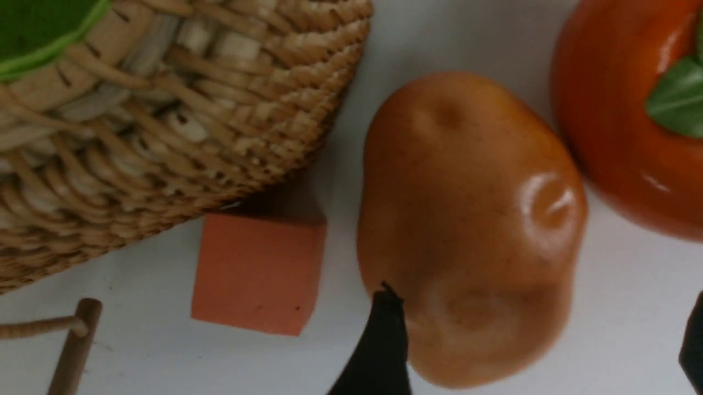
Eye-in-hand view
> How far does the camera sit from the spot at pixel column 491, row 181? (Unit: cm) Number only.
12.6
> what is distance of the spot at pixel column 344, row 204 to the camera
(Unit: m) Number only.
0.188
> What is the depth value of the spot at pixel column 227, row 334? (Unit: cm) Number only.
18.8
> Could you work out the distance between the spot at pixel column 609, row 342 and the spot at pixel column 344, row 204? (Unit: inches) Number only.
4.3
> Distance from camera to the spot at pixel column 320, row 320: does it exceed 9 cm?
yes
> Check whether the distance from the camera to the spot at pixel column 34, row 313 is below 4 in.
no
